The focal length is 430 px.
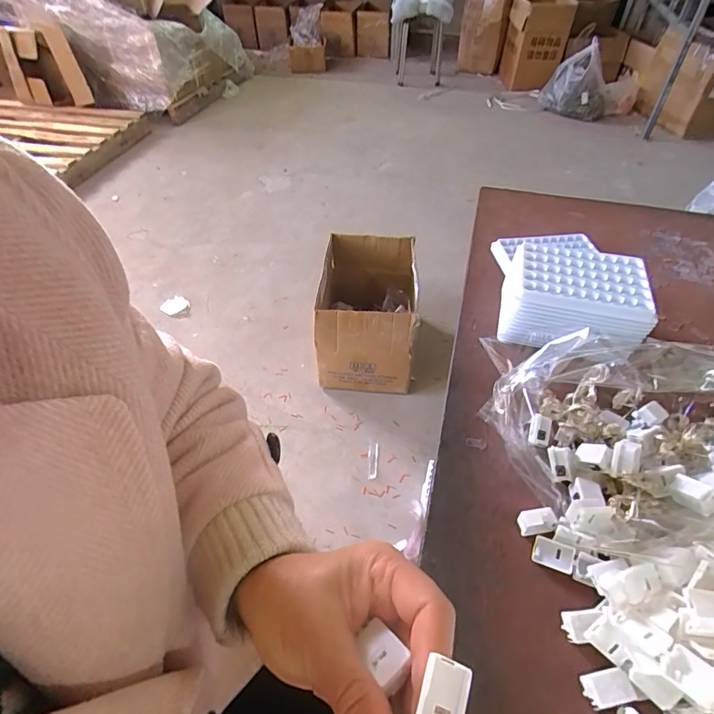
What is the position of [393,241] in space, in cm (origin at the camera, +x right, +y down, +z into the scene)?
(11.1, -35.3, 133.0)

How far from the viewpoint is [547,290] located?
0.435m

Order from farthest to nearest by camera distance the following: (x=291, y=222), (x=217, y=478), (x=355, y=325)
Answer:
(x=291, y=222)
(x=355, y=325)
(x=217, y=478)

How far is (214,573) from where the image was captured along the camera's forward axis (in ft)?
0.816

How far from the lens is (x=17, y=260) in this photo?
19.4cm

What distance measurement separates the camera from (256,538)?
252 mm

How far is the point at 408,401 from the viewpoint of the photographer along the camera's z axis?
1292 millimetres

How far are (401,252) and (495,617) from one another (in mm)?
1151

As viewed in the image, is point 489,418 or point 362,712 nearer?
point 362,712

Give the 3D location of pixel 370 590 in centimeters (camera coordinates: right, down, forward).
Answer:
(0.7, 11.5, 21.3)

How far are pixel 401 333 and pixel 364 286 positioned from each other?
428 millimetres

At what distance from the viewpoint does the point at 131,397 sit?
0.227 meters

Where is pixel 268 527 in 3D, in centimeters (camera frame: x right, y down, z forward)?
(-5.4, 10.3, 26.4)

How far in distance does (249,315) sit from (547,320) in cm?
125.7

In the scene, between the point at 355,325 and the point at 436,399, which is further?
the point at 436,399

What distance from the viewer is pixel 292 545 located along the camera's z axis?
250 mm

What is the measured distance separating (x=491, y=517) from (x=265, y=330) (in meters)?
1.271

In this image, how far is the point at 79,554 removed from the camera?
0.623 ft

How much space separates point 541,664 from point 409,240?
116.5 centimetres

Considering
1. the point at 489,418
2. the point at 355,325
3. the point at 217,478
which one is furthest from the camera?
the point at 355,325

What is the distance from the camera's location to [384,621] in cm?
21.0

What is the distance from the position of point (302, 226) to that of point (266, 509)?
5.691 feet

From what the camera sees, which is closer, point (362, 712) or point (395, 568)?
point (362, 712)
